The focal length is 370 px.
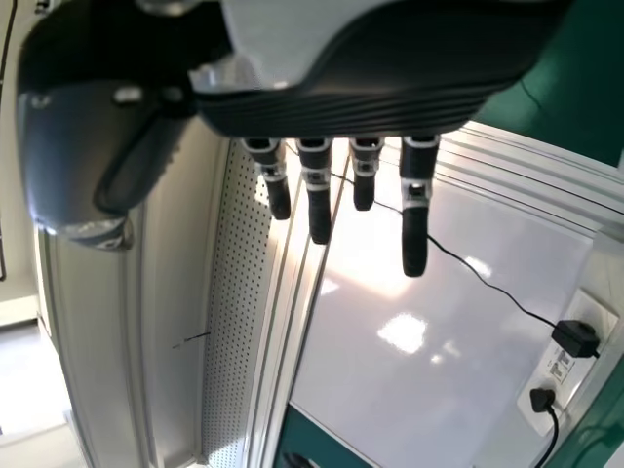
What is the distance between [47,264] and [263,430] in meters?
0.770

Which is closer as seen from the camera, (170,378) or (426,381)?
(426,381)

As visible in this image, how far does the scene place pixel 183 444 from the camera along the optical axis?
120.1 cm

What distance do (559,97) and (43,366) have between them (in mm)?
3287

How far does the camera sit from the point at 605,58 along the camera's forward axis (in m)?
0.428

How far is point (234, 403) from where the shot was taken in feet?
3.571

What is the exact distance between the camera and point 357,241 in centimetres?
75.7

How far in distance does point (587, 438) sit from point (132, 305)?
99.9 centimetres

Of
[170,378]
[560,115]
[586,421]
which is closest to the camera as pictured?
[586,421]

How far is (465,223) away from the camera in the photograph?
616 mm

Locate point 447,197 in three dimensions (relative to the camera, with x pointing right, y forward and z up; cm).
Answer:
(20.2, 63.1, 6.5)

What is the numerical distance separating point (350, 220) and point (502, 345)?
38.4 centimetres

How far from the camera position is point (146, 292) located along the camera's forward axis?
0.878 metres

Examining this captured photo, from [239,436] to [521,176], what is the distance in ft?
3.738

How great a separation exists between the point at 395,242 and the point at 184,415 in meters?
1.010

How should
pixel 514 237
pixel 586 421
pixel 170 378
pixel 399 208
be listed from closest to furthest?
pixel 586 421, pixel 514 237, pixel 399 208, pixel 170 378

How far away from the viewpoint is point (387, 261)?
0.719 meters

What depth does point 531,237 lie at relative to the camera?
54.8cm

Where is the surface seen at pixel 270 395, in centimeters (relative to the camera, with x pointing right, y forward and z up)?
(-17.6, 97.3, -45.6)

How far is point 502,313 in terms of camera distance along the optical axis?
0.588 meters

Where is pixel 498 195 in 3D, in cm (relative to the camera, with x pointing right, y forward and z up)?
(27.6, 57.5, 6.5)

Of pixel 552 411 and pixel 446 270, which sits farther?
pixel 446 270
